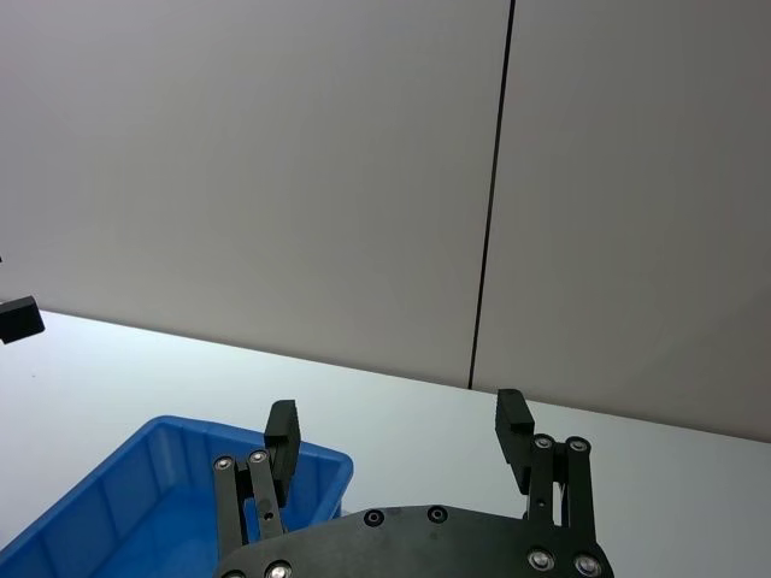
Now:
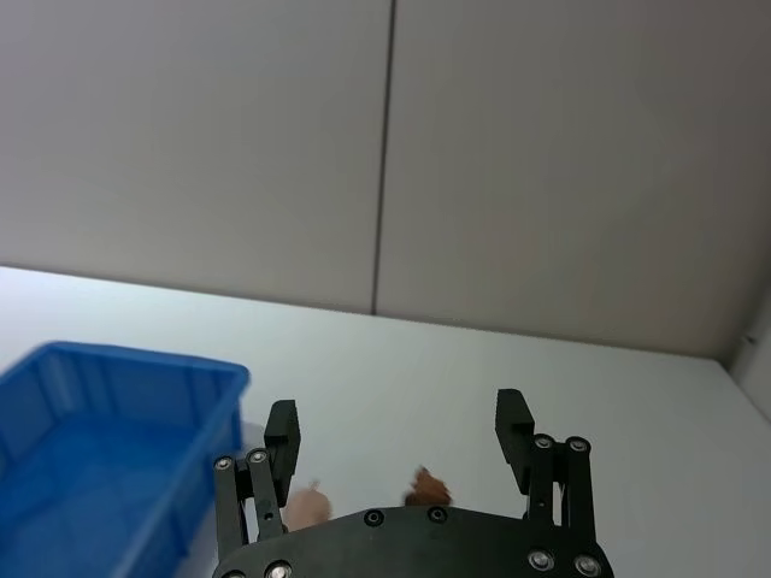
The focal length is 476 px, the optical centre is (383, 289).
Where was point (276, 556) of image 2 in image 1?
on the gripper
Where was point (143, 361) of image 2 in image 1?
[246, 443]
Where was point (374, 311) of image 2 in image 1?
[470, 385]
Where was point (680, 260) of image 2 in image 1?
out of view
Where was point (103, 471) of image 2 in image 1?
[202, 557]
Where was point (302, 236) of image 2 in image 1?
[400, 306]
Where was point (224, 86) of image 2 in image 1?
[330, 160]
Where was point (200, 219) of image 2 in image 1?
[299, 286]
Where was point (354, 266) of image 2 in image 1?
[453, 338]
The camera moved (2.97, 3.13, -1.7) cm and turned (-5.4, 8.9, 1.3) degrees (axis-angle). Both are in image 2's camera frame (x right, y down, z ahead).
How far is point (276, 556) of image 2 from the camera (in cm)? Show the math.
In image 1: it moves with the camera, so can't triangulate
Depth ≈ 10.5 cm
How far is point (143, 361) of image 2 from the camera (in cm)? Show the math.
In image 1: (246, 443)
Lens distortion: small
With the camera's turn undone = (246, 443) rotated by (5.4, -8.9, -1.3) degrees = (170, 406)
Parallax in y = 406 - 361 = 45 px
Pixels from centre = 406 - 289 = 117 px
Depth = (focal length · move down - pixels from centre · move ahead) / parallax = (476 · 3.13 - 117 · (-1.7)) / 45 = (1489.88 - (-198.9)) / 45 = 1688.78 / 45 = 37.5 cm
